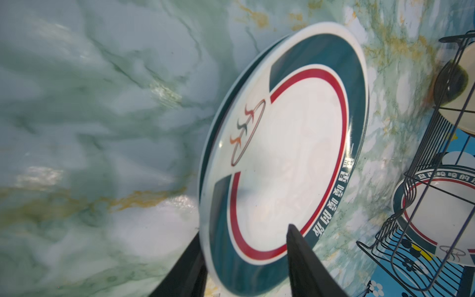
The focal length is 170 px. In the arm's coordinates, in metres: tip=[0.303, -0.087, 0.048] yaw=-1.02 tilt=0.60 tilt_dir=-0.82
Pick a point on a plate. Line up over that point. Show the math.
Plate: at (286, 138)
Where the gripper would land: (231, 214)
Error right in the image ≈ 0.050 m
Error up in the image ≈ 0.037 m
Image right, in the arm's axes = (cos(yaw), sin(yaw)) = (cos(-1.02), sin(-1.02)) = (0.523, -0.852)
Image up, in the arm's axes = (-sin(yaw), cos(yaw)) = (0.852, 0.523)
Move = error right · image right + error up · image up = 0.050 · (0.523, -0.852) + 0.037 · (0.852, 0.523) = (0.058, -0.023) m
New position = tip + move = (0.303, -0.087) + (0.058, -0.023) = (0.361, -0.110) m
Distance to move = √(0.058² + (-0.023)²) = 0.062 m
Lined up to begin with (within 0.02 m)? 0.062 ≥ 0.02, so no
